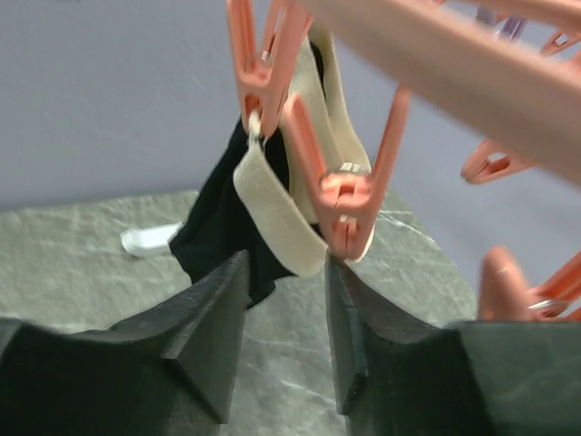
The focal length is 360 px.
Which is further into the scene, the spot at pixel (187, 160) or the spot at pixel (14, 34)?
It's the spot at pixel (187, 160).
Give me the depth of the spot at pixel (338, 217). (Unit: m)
The spot at pixel (338, 217) sits about 0.118 metres away.
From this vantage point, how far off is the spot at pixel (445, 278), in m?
Close to 0.558 metres.
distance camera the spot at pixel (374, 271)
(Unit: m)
It's about 0.534 metres away.
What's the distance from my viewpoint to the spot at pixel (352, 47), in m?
Depth: 0.088 metres.
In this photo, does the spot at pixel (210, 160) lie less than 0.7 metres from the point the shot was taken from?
yes
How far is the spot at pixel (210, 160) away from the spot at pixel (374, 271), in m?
Around 0.301 metres, point to point.
